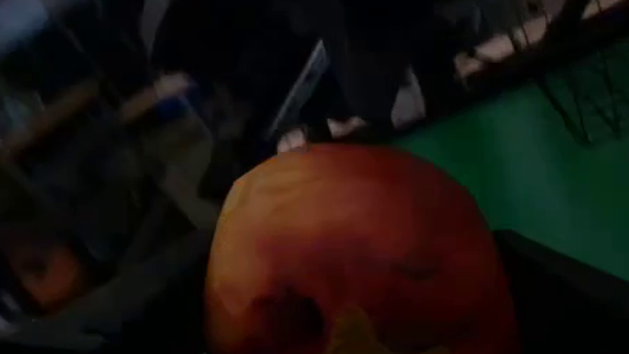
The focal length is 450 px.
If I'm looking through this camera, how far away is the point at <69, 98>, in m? 3.34 m.
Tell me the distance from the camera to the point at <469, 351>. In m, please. 0.08 m.
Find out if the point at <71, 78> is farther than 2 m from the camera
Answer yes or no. Yes.
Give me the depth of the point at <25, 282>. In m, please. 2.91 m.
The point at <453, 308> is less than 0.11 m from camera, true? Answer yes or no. Yes.
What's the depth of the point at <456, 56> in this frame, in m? 0.61 m.
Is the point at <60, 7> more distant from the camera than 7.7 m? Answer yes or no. No.
